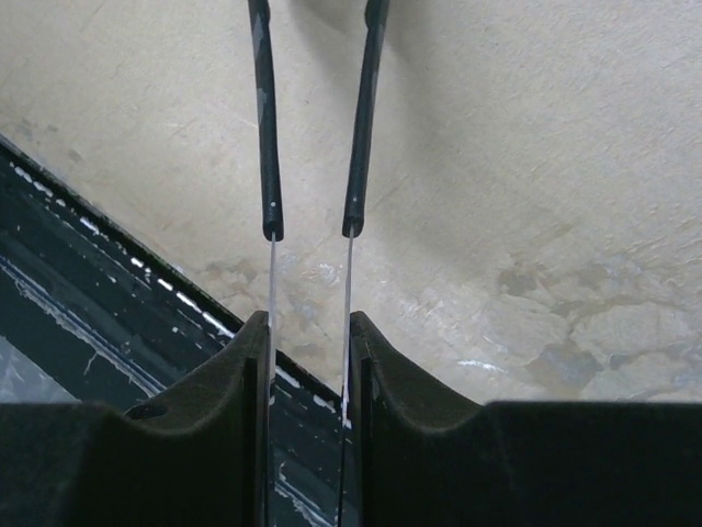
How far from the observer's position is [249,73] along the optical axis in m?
0.216

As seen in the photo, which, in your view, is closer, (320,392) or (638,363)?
(638,363)

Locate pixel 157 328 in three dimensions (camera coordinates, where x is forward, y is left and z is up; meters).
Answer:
(0.263, 0.111, -0.037)

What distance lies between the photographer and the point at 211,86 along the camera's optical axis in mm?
222

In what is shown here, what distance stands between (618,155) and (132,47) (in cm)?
22.4

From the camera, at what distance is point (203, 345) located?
0.259 m

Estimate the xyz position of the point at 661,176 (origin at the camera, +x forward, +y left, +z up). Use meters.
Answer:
(0.191, -0.119, 0.034)

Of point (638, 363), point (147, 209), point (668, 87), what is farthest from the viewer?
point (147, 209)

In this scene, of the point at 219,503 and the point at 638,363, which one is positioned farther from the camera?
the point at 638,363

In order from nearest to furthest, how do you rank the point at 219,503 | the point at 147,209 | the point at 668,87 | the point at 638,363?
1. the point at 219,503
2. the point at 668,87
3. the point at 638,363
4. the point at 147,209

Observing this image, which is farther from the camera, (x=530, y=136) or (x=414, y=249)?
(x=414, y=249)

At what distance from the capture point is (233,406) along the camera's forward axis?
0.246 ft

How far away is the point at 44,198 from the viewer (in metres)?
0.259

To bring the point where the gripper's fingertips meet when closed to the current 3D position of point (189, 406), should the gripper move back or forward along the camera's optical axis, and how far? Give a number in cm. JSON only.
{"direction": "back", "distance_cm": 7.6}

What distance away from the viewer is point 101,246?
10.18 inches

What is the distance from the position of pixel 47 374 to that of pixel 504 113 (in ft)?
0.994

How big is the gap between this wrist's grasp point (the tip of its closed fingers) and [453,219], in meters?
0.094

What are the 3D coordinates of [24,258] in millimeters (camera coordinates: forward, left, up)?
(272, 199, 3)

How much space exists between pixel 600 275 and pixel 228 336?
0.595ft

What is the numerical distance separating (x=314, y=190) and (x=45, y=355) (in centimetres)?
20.7

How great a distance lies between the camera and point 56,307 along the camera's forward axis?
0.897 feet

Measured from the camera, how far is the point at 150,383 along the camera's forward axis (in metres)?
0.270

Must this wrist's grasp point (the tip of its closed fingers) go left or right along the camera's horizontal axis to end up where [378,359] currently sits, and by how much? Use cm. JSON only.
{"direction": "right", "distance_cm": 1.9}

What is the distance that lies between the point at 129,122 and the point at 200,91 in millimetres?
45

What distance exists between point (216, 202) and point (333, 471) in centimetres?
15.9

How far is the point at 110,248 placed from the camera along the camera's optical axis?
0.846ft

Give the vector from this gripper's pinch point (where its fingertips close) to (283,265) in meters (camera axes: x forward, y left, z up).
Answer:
(0.090, 0.021, 0.017)
